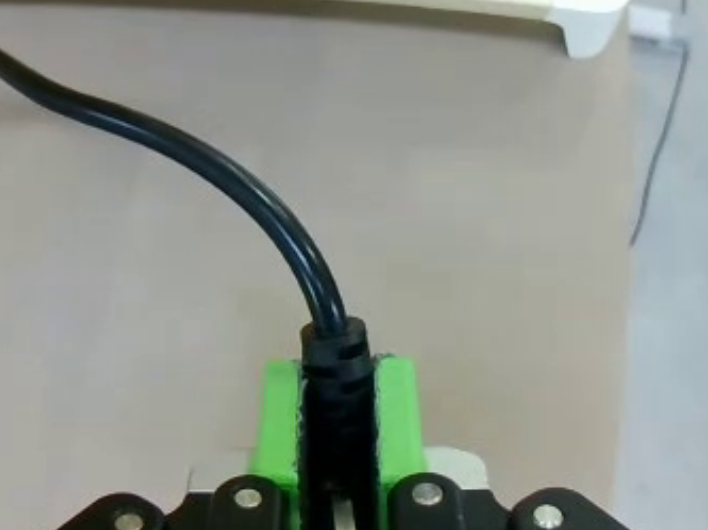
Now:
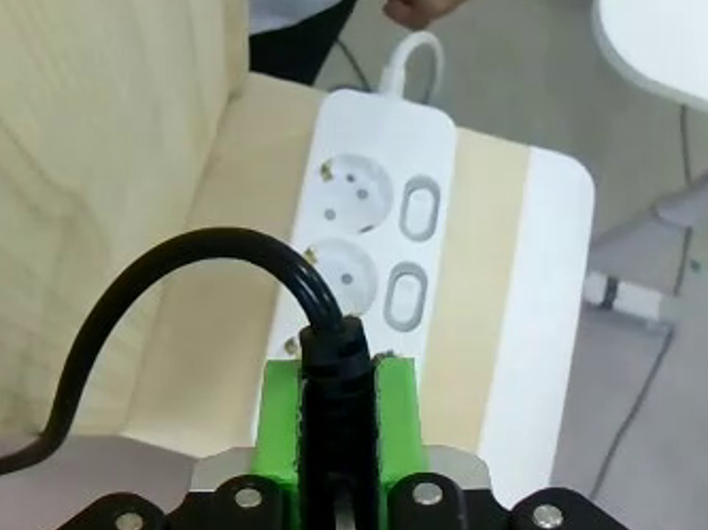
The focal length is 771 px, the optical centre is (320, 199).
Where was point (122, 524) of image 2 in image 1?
on the gripper
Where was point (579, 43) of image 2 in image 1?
out of view
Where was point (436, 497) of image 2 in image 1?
on the gripper
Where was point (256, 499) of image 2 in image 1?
on the gripper
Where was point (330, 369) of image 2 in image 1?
on the gripper
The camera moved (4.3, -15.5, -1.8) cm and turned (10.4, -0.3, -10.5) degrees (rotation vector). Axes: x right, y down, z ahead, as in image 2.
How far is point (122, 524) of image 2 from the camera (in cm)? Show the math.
Same point in image 1: it moves with the camera, so can't triangulate
Estimated depth ≈ 10.2 cm
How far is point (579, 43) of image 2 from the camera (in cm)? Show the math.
Same point in image 1: out of view, so can't triangulate
Estimated depth ≈ 154.1 cm
